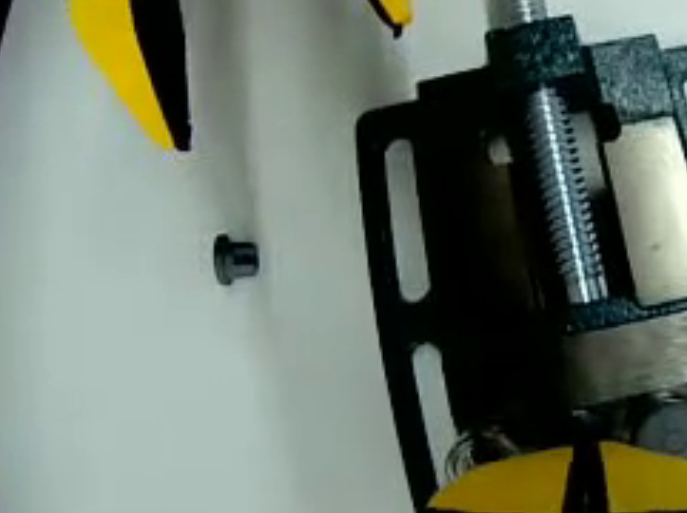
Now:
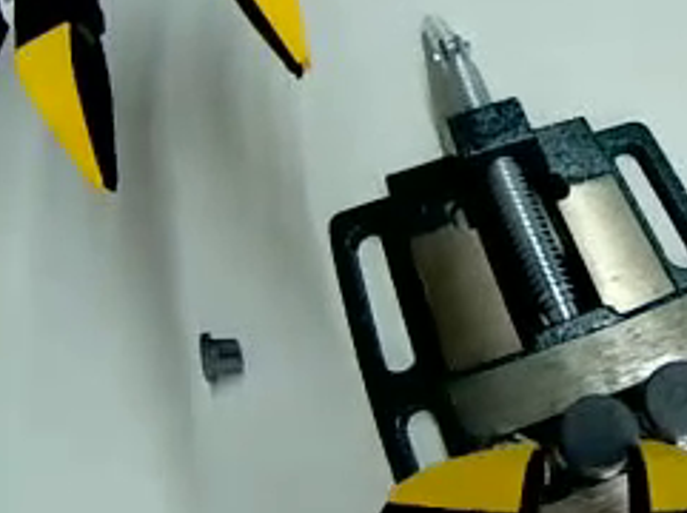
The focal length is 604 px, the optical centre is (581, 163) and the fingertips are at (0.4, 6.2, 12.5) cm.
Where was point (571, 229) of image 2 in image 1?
[614, 182]
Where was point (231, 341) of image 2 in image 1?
[249, 245]
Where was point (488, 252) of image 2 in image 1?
[516, 198]
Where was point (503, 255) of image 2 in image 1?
[531, 205]
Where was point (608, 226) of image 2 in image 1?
[656, 183]
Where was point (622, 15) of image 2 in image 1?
out of view
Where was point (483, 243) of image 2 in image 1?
[511, 186]
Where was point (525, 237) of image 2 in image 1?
[557, 194]
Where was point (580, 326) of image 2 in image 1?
[597, 316]
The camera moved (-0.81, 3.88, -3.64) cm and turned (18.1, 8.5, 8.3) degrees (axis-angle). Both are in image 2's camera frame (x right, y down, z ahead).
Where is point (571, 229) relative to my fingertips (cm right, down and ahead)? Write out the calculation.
Same point in image 1: (614, 182)
Lens distortion: small
With the camera's turn undone = (614, 182) rotated by (-18.1, -8.5, -8.3) degrees = (540, 383)
Disparity in y = 383 - 229 = 154 px
Pixels from centre = 383 - 163 = 220 px
Depth = (focal length · move down - pixels from centre · move ahead) / disparity = (604 · 3.88 - 220 · (-3.64)) / 154 = (2343.52 - (-800.8)) / 154 = 3144.32 / 154 = 20.4 cm
Right of the camera = (x - centre x) · depth / focal length = (571 - 581) · 20.4 / 604 = -0.3 cm
Down from the camera = (y - centre y) · depth / focal length = (229 - 163) · 20.4 / 604 = 2.2 cm
From the fingertips = (right, down, depth) - fingertips = (-0.3, 2.2, 20.4) - (0.4, 6.2, 12.5) = (-0.7, -4.0, 7.9) cm
Would closing now pinch that exact spot? no
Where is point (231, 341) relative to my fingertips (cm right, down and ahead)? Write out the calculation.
Same point in image 1: (249, 245)
Lens distortion: noticeable, but triangulation still works here
With the camera's turn undone = (249, 245) rotated by (-18.1, -8.5, -8.3) degrees = (104, 546)
Disparity in y = 546 - 341 = 205 px
Pixels from centre = 546 - 163 = 383 px
Depth = (focal length · move down - pixels from centre · move ahead) / disparity = (604 · 3.88 - 383 · (-3.64)) / 205 = (2343.52 - (-1394.12)) / 205 = 3737.64 / 205 = 18.2 cm
Right of the camera ≈ -12.4 cm
Down from the camera ≈ 6.3 cm
From the fingertips = (right, down, depth) - fingertips = (-12.4, 6.3, 18.2) - (0.4, 6.2, 12.5) = (-12.8, 0.1, 5.7) cm
Would closing now pinch that exact spot? no
